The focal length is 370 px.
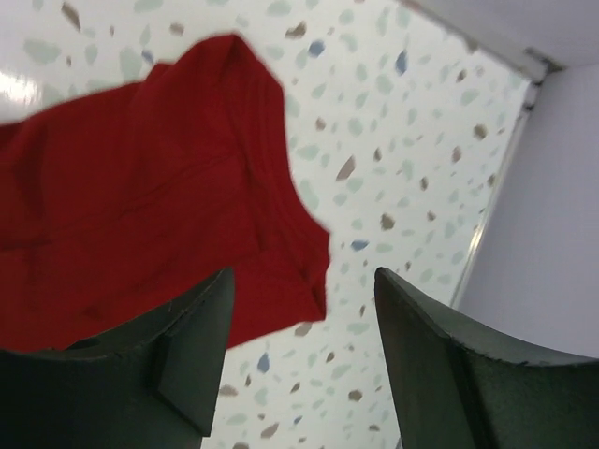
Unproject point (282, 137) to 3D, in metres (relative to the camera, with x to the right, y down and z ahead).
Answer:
(-0.022, -0.083, 0.328)

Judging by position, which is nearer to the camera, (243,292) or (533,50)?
(243,292)

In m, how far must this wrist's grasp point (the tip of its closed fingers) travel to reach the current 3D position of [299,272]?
0.213

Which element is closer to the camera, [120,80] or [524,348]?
[524,348]

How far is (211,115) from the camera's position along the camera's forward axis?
11.84 inches

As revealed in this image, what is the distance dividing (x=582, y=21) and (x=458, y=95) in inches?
4.80

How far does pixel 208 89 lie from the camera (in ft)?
0.955

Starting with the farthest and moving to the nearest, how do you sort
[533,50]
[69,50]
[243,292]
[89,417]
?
[533,50]
[243,292]
[69,50]
[89,417]

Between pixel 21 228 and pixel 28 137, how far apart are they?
0.068 meters

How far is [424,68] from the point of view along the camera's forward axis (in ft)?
1.208

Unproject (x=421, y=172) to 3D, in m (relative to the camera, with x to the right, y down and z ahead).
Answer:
(0.122, -0.062, 0.392)

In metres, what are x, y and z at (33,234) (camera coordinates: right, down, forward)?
(-0.206, 0.003, 0.274)

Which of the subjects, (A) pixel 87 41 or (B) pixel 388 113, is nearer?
(A) pixel 87 41

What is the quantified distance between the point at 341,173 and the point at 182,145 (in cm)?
14.8

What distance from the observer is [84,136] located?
0.274m

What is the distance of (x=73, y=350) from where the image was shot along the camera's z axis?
6.4 cm

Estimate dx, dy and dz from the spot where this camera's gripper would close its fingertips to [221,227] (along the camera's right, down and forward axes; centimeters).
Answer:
(-7.4, -2.0, 17.6)

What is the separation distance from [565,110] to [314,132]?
302mm

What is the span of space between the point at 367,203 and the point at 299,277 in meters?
0.102

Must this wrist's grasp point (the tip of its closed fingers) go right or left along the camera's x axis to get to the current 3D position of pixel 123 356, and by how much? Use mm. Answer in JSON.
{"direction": "left", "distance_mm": 28}

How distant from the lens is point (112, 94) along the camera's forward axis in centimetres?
27.6

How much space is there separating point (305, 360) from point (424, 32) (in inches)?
13.97

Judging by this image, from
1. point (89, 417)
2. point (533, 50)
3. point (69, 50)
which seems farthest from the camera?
point (533, 50)

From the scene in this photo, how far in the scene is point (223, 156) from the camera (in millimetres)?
314

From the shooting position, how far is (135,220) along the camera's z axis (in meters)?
0.298

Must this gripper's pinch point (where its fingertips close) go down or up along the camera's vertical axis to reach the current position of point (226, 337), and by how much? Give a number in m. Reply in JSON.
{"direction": "down", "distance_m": 0.021}

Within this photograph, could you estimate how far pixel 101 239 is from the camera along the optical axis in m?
0.291
